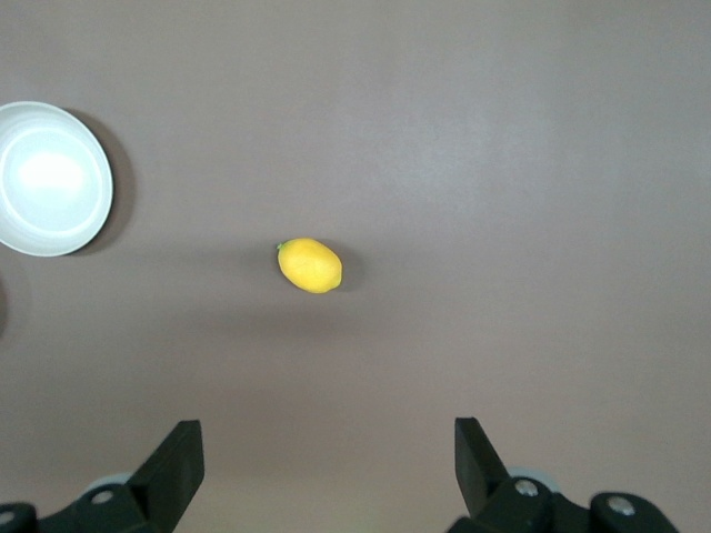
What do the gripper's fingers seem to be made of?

They seem to be made of black plastic or metal, with metal screws.

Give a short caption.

Robot gripper above a sparse tabletop

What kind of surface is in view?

A plain, smooth greyish surface

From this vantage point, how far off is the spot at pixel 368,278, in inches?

23.2

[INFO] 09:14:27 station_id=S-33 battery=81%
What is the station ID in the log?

The station ID is S-33.

